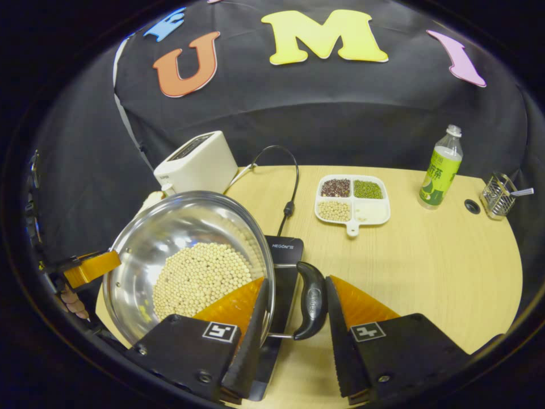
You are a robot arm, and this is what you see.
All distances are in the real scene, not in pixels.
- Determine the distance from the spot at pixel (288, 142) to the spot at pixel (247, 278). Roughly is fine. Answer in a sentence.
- distance from the spot at pixel (288, 142) to the spot at pixel (247, 278) is roughly 20 inches
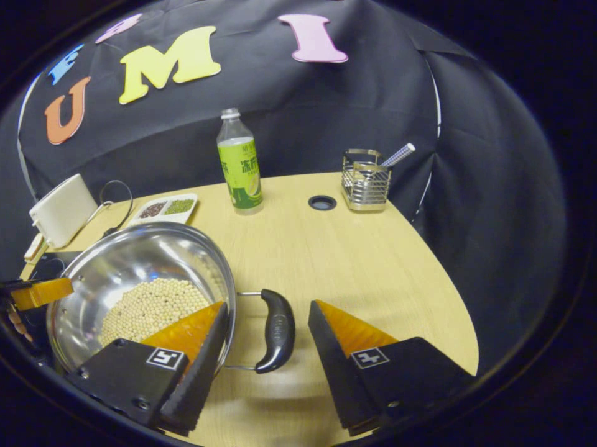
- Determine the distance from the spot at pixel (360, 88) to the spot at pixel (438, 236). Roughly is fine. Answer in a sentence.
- distance from the spot at pixel (360, 88) to the spot at pixel (438, 236) is roughly 25 inches
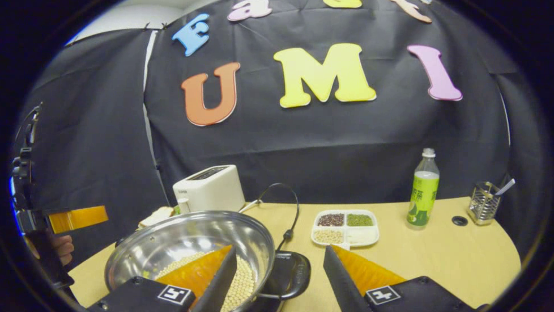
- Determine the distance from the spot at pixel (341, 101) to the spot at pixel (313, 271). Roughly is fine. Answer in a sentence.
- distance from the spot at pixel (341, 101) to the spot at pixel (313, 271) is roughly 23 inches
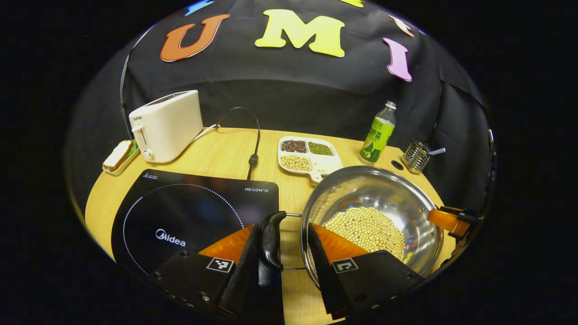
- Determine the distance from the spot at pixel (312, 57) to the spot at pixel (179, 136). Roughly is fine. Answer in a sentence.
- distance from the spot at pixel (312, 57) to the spot at pixel (179, 136) is roughly 20 inches
